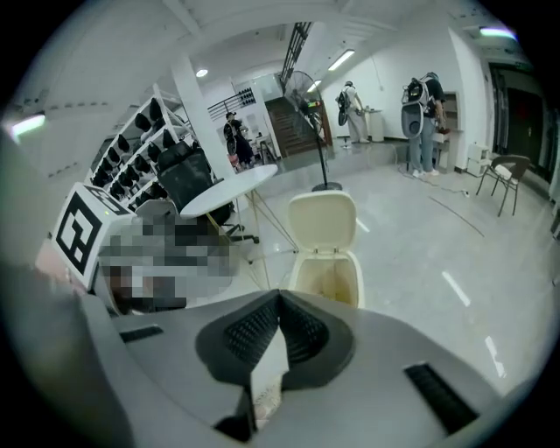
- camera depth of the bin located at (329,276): 534 millimeters
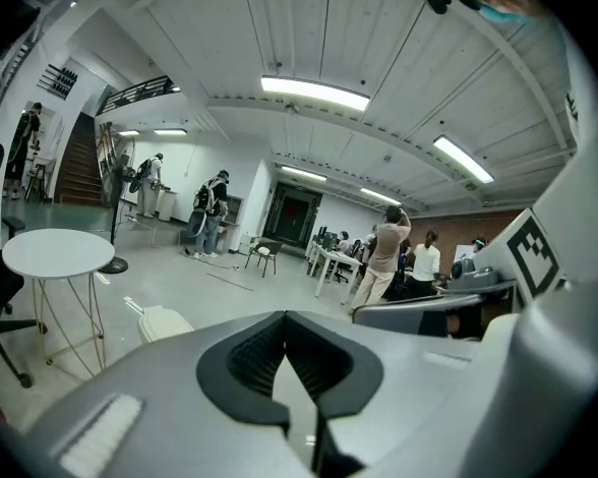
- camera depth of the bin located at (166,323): 483 millimeters
